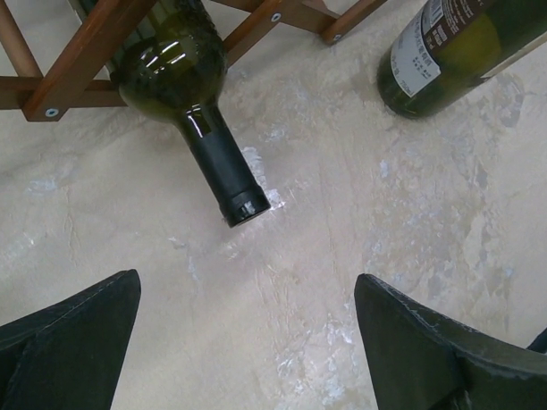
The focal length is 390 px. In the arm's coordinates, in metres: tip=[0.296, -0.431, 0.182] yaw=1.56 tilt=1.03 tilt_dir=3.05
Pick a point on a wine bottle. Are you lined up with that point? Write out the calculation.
Wine bottle: at (167, 66)
Going straight down, the gripper lands at: (227, 284)
Gap right in the image: about -0.042 m
Gap up in the image: about 0.121 m
Image right, in the arm's axes = (cos(yaw), sin(yaw)) = (cos(1.56), sin(1.56)) = (0.011, 1.000)
Image up, in the arm's axes = (-sin(yaw), cos(yaw)) = (-1.000, 0.011)
Move = gap right * image right + gap up * image up = -0.042 * (0.011, 1.000) + 0.121 * (-1.000, 0.011) = (-0.121, -0.041) m
Goal = tip + move = (0.296, -0.431) + (-0.121, -0.041) = (0.175, -0.472) m
Length of the move = sqrt((-0.121)^2 + (-0.041)^2) = 0.128 m
Lined up (within 0.02 m)? 0.128 >= 0.02, so no
